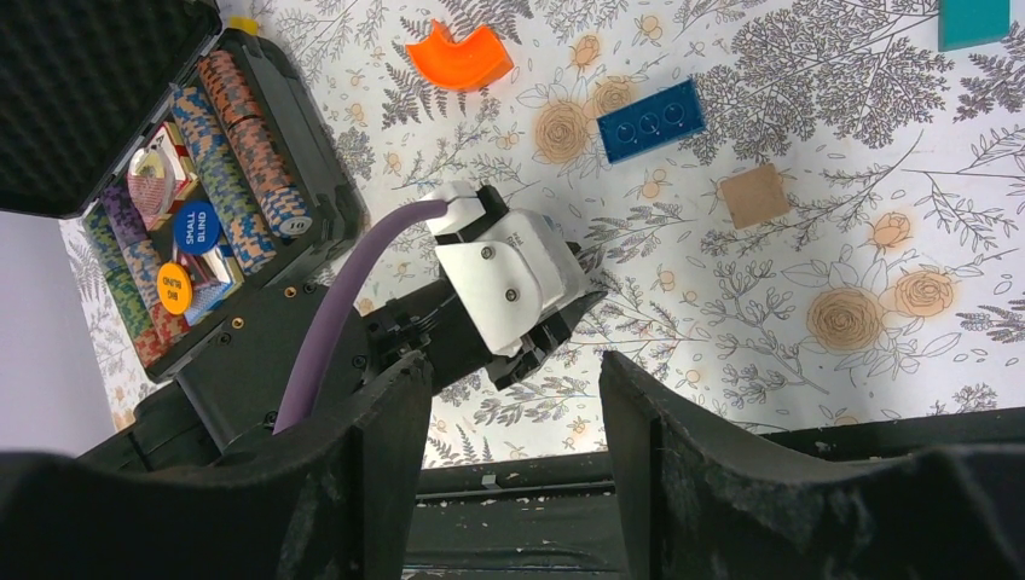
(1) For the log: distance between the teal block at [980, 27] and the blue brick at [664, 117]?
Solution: 6.2 inches
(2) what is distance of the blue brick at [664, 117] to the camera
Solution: 13.0 inches
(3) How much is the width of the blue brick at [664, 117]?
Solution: 1.3 inches
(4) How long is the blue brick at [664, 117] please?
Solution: 2.5 inches
